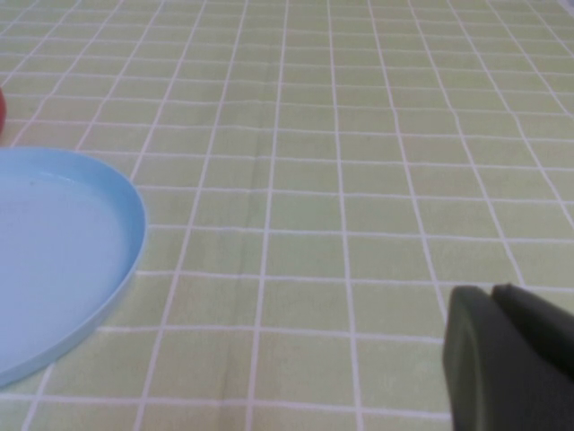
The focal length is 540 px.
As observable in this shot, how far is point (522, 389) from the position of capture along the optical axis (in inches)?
2.95

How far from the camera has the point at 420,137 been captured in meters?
0.442

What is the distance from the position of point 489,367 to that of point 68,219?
12.53 inches

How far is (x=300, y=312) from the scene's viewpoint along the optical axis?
30.0 centimetres

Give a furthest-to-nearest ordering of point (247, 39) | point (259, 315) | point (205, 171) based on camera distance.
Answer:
point (247, 39)
point (205, 171)
point (259, 315)

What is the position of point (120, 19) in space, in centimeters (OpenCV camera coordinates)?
(-18.9, -23.8, 62.8)

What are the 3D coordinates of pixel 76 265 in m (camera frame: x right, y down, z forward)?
(-0.122, 0.022, 0.320)

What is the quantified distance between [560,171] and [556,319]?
0.351m

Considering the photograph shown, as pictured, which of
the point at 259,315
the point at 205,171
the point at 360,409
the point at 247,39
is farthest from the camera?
the point at 247,39

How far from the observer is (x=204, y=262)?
32.9cm

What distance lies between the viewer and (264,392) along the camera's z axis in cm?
26.2

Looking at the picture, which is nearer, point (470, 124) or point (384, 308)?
point (384, 308)

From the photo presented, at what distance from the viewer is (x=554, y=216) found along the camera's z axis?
14.47 inches

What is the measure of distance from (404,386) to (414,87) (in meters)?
0.327

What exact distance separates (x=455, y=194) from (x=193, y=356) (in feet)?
0.713

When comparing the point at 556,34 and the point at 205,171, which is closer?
the point at 205,171

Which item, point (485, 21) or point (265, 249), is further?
point (485, 21)

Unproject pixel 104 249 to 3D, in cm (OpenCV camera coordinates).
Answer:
(-11.0, 1.3, 33.1)

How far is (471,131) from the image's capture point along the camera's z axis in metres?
0.451

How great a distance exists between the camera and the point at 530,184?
0.395 meters

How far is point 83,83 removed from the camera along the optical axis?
506 millimetres

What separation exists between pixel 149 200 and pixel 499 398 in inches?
12.89

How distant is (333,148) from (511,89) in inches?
7.94
